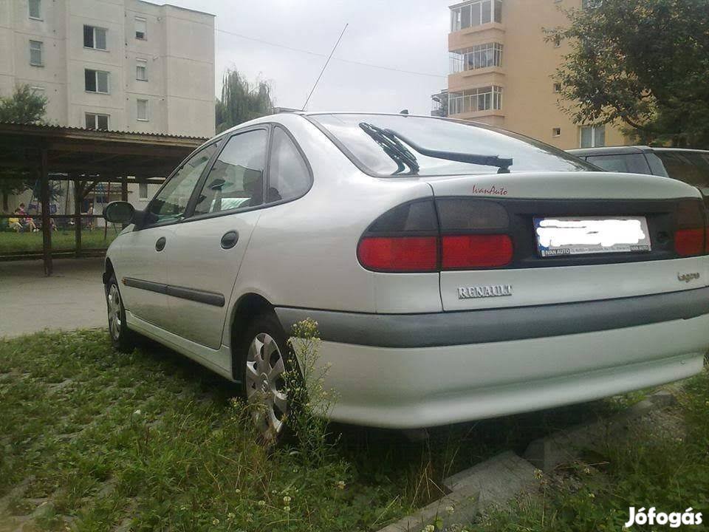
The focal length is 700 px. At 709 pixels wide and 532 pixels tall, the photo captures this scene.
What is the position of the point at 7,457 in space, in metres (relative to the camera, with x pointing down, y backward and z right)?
(0.86, -3.11, -1.55)

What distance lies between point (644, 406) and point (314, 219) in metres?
1.82

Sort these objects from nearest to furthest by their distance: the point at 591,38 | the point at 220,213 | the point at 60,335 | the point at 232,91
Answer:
the point at 220,213, the point at 60,335, the point at 591,38, the point at 232,91

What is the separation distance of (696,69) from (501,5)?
94.9 feet

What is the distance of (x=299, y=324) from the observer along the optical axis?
2.74 meters

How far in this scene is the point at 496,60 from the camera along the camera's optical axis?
40969 millimetres

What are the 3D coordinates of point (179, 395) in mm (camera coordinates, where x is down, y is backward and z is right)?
(783, -4207, -1060)

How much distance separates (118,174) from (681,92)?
45.0ft

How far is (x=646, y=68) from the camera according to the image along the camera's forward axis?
51.8 ft

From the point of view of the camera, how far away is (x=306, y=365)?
267 centimetres

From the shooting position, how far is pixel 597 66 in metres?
16.5

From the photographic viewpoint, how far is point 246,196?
3.60 metres

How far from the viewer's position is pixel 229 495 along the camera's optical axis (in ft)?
8.13

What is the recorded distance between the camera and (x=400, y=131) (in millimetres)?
3373

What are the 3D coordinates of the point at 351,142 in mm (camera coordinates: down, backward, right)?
(-553, -3113, -12)

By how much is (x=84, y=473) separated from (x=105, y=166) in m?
15.7

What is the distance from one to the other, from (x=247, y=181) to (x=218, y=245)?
0.38 meters

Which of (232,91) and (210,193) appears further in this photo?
(232,91)

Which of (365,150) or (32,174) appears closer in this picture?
(365,150)

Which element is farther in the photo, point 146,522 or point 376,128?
point 376,128

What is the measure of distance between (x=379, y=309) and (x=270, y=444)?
83 cm

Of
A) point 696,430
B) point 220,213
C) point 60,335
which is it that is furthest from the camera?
point 60,335

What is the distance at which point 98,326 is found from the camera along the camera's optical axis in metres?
7.21
